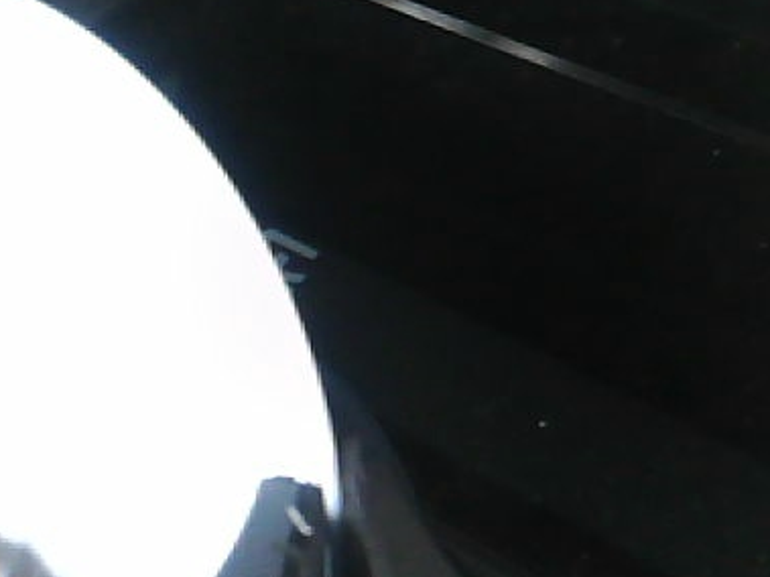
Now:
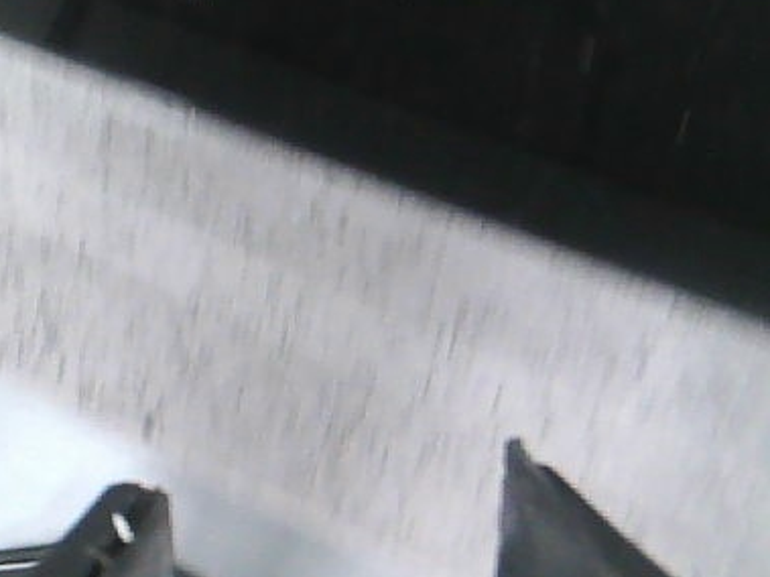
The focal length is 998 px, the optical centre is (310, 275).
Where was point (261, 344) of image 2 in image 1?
out of view
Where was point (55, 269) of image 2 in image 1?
out of view
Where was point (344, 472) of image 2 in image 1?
out of view
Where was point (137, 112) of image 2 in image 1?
out of view
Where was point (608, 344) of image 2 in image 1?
out of view
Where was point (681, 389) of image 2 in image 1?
out of view
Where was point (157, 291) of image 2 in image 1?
out of view
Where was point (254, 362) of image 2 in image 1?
out of view
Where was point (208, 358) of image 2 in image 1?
out of view
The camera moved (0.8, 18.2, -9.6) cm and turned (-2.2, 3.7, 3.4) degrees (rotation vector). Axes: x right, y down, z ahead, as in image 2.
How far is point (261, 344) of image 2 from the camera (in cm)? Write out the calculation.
In image 1: out of view, so can't triangulate
Depth by eye ≈ 25.0 cm
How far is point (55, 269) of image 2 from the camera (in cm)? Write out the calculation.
In image 1: out of view, so can't triangulate
Depth by eye ≈ 26.2 cm
